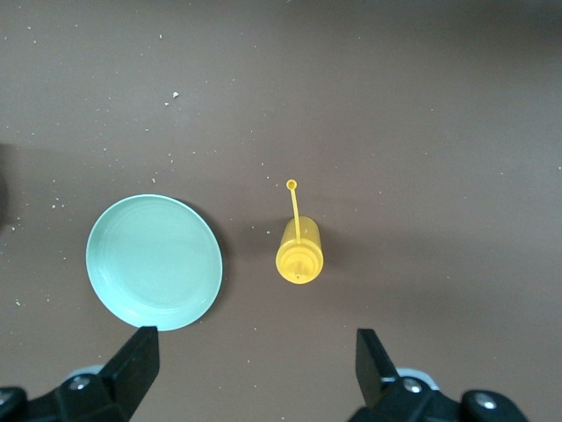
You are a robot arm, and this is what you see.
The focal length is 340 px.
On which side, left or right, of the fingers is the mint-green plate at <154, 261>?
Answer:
left
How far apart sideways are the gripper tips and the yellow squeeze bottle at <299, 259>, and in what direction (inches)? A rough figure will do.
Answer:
right 1 inch
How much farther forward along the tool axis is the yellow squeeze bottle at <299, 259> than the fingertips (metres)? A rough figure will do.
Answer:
0.17 metres
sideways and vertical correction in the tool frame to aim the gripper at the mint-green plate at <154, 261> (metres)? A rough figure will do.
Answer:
left 0.17 metres, down 0.05 metres
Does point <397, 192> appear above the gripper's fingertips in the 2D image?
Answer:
yes
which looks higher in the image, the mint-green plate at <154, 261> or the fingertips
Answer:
the mint-green plate at <154, 261>
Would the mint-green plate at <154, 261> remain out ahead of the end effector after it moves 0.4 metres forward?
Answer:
no
